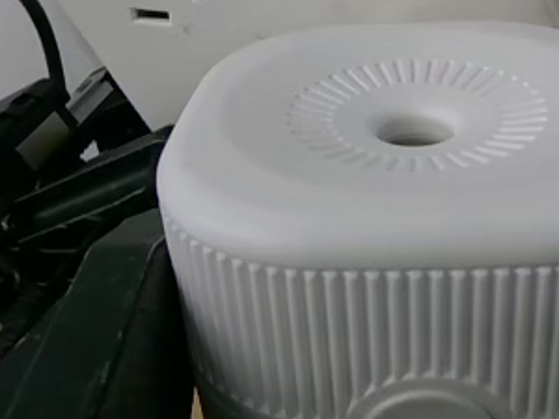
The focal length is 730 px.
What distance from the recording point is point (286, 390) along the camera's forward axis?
0.072m

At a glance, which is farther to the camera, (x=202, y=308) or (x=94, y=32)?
(x=94, y=32)

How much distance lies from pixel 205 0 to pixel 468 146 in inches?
3.12

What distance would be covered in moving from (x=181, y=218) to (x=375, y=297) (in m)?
0.020

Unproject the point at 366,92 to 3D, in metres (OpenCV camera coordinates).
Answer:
(0.011, -0.015, 0.091)

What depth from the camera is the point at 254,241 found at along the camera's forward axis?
2.61 inches

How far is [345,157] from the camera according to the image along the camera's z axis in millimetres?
74

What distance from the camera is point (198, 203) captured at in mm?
70

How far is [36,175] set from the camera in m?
0.189

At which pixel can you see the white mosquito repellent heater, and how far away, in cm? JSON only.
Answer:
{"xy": [425, 235], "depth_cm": 6.2}

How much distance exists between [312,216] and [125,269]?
24 mm

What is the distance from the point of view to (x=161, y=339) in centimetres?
7.7

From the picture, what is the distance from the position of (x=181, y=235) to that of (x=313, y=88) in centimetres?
3.0

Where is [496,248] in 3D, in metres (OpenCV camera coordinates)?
(0.019, 0.003, 0.061)

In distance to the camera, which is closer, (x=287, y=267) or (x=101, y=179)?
(x=287, y=267)

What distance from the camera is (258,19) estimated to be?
137mm

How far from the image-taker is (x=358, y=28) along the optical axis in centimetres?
10.6

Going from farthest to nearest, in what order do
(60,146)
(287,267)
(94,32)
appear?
(60,146) > (94,32) > (287,267)
